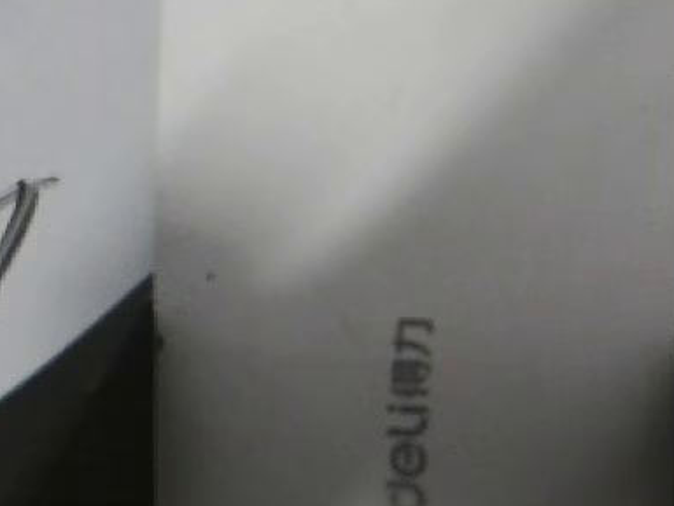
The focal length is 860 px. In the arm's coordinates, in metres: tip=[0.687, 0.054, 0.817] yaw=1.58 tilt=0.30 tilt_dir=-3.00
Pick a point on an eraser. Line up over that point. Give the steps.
Eraser: at (415, 231)
Where the gripper would land: (410, 325)
Offset right in the image ≈ 0.001 m
Offset up in the image ≈ 0.019 m
Image right, in the arm's axes = (cos(yaw), sin(yaw)) = (cos(1.58), sin(1.58)) = (-0.009, 1.000)
Image up, in the arm's axes = (-sin(yaw), cos(yaw)) = (-1.000, -0.009)
Move = offset right × image right + offset up × image up = 0.001 × (-0.009, 1.000) + 0.019 × (-1.000, -0.009) = (-0.019, 0.001) m
New position = tip + move = (0.687, 0.054) + (-0.019, 0.001) = (0.668, 0.055) m
Length of the move = √((-0.019)² + 0.001²) = 0.019 m
Lined up before moving (within 0.02 m)? 0.019 < 0.02, so yes
